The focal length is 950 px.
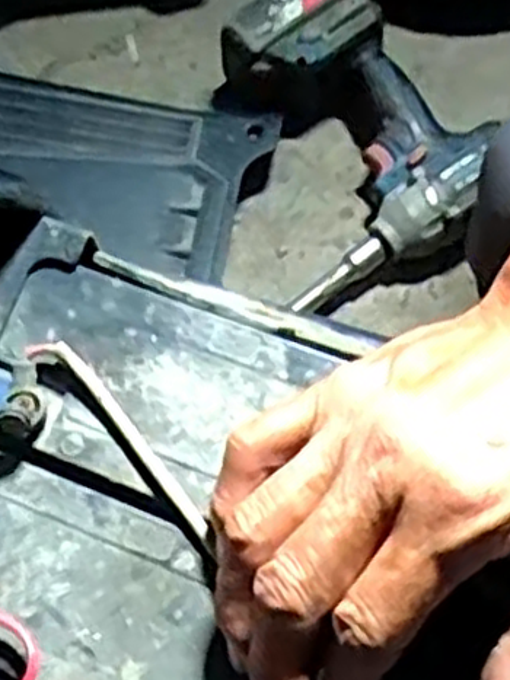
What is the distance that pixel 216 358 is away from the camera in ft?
1.151

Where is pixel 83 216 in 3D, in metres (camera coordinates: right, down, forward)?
(-0.129, -0.093, 0.715)

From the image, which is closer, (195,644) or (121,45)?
(195,644)

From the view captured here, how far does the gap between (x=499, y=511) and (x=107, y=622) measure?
144mm

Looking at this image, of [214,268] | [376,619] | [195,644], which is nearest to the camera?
[376,619]

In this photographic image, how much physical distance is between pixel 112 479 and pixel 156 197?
1.402 feet

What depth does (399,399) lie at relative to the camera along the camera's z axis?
11.64 inches

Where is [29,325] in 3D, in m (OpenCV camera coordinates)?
(-0.086, -0.006, 0.360)

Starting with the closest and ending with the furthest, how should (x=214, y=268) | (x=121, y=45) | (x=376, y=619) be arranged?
(x=376, y=619)
(x=214, y=268)
(x=121, y=45)

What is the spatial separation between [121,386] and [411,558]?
13.2 cm

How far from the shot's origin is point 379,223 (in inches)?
28.16

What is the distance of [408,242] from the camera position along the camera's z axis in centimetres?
70.9

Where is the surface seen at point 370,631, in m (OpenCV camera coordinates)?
(0.034, 0.085, 0.274)

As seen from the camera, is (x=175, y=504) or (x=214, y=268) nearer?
(x=175, y=504)

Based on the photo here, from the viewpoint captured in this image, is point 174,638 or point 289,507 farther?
point 174,638

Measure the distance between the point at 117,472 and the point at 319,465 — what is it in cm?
8.2

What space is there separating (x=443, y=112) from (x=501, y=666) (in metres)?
0.600

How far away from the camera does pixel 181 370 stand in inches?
13.78

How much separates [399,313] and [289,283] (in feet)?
0.287

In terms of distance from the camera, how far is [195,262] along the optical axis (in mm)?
701

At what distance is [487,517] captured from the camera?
266mm

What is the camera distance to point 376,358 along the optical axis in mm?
319

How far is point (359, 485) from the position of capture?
0.925 ft
